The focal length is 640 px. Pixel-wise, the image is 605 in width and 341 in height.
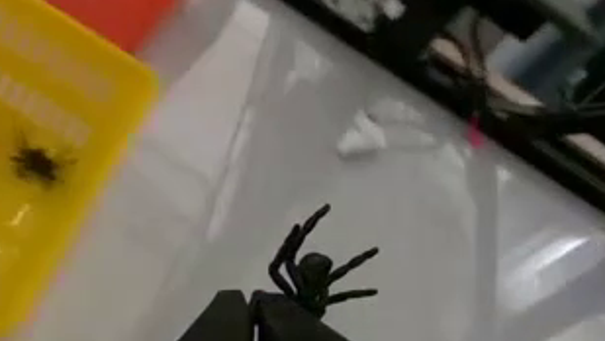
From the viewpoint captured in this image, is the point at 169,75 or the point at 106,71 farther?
the point at 169,75

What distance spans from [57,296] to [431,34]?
0.43 m

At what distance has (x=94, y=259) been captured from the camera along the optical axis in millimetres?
259

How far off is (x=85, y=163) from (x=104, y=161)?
0.148 ft

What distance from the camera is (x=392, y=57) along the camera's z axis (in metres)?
0.59

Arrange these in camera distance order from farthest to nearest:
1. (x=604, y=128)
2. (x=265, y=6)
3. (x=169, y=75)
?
(x=604, y=128) → (x=265, y=6) → (x=169, y=75)

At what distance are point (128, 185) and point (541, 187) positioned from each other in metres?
0.43

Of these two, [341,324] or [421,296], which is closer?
[341,324]

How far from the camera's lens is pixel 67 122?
0.921ft

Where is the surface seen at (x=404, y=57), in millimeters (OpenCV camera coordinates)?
(86, -98, 589)

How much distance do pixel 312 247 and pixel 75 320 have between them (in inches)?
6.04

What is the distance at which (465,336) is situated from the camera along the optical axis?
1.271 ft

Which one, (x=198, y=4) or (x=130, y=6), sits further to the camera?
(x=198, y=4)

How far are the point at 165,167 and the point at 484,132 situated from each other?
381mm

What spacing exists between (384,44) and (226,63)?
196 millimetres

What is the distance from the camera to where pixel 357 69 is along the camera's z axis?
55.4cm

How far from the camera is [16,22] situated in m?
0.26

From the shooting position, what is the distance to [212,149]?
0.36 meters

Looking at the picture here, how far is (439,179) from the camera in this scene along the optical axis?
508mm

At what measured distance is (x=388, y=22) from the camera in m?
0.58

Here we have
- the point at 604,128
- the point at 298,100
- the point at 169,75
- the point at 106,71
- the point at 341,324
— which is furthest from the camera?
the point at 604,128

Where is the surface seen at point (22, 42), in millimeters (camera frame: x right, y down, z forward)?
(-122, -57, 265)

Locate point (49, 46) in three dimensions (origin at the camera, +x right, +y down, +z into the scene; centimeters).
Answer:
(-11.0, -5.5, 26.6)
